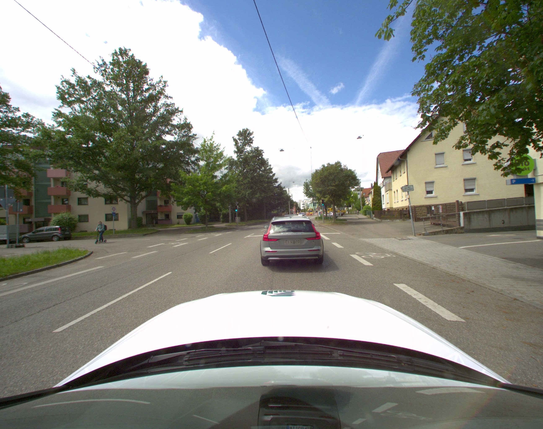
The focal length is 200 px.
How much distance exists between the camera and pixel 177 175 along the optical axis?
26.9 m

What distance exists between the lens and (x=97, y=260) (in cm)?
882

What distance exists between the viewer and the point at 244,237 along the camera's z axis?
15446mm

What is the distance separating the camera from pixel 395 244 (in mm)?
9369

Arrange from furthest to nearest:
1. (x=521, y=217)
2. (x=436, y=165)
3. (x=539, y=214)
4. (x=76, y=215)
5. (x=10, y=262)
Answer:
(x=76, y=215) → (x=436, y=165) → (x=521, y=217) → (x=539, y=214) → (x=10, y=262)

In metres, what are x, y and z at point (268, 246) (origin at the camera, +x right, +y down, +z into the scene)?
(-0.20, 0.89, 5.56)

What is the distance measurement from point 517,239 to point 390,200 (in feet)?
79.4

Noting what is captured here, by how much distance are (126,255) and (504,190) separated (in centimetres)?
3110

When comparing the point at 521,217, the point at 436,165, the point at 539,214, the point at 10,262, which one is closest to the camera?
the point at 10,262

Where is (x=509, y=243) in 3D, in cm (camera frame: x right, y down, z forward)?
(954, 120, 829)

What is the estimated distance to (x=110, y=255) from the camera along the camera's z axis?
9723 millimetres

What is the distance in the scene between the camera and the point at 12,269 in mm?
6585

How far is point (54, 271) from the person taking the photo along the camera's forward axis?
702 centimetres

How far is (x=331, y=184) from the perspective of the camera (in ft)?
75.1

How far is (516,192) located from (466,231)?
13.8m

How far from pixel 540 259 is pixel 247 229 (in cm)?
2108

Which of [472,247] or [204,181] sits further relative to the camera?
[204,181]

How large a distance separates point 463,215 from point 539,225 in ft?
9.75

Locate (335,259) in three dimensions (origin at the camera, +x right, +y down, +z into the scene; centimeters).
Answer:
(200, 150, 670)

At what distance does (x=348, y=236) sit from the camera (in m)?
12.8

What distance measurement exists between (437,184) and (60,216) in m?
48.9

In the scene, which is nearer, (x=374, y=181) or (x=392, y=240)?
(x=392, y=240)

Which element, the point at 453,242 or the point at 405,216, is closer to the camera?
the point at 453,242
